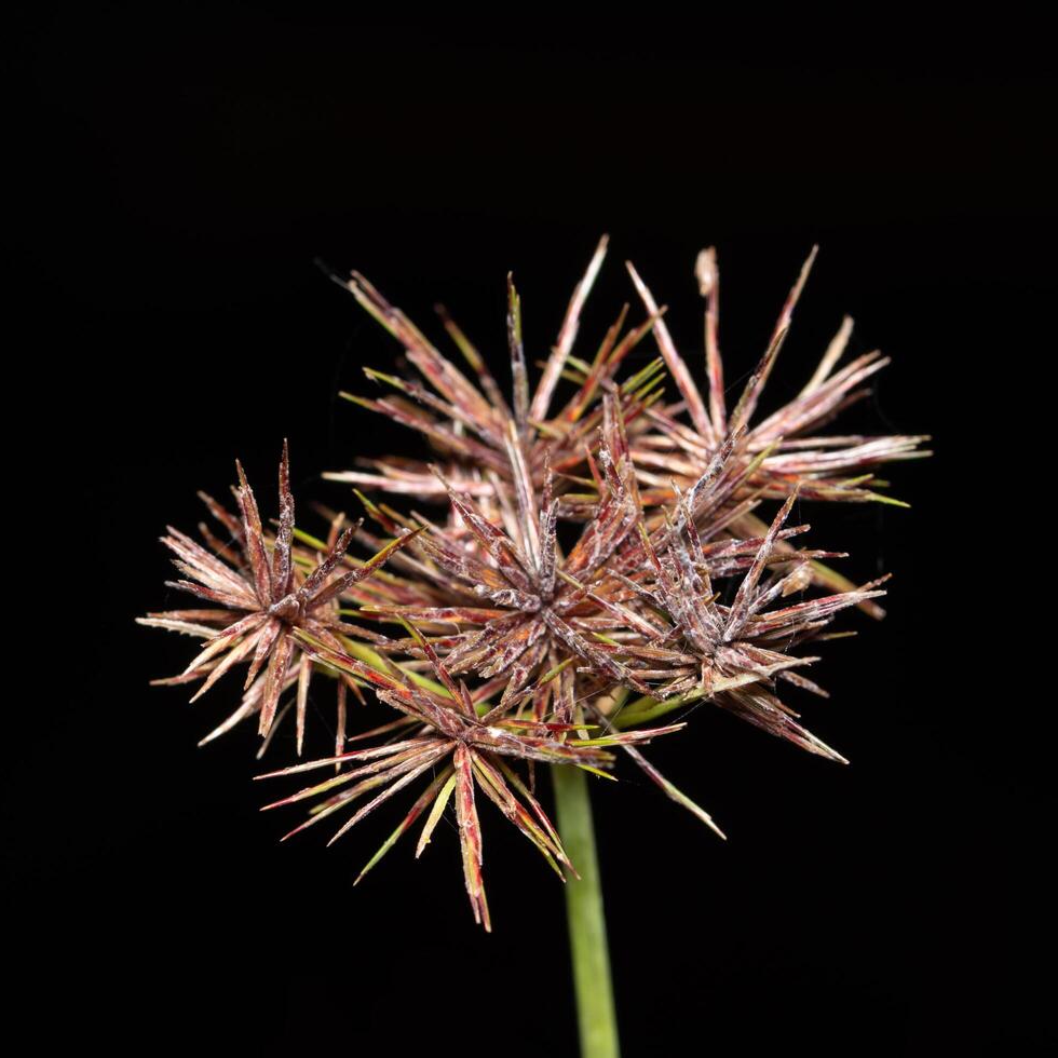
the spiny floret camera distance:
12 centimeters
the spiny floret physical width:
4 centimeters
